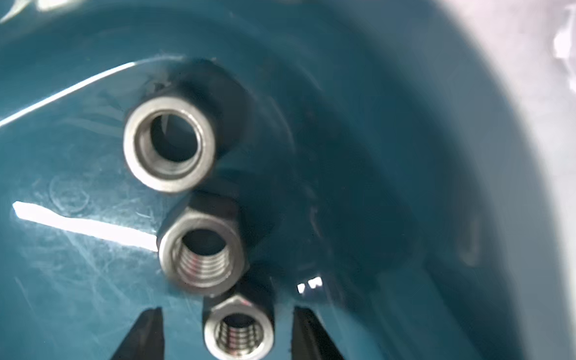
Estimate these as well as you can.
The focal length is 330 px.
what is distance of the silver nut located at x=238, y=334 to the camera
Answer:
4.0 inches
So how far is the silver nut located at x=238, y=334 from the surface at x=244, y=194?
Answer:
1.5 inches
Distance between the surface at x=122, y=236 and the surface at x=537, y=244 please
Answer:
4.8 inches
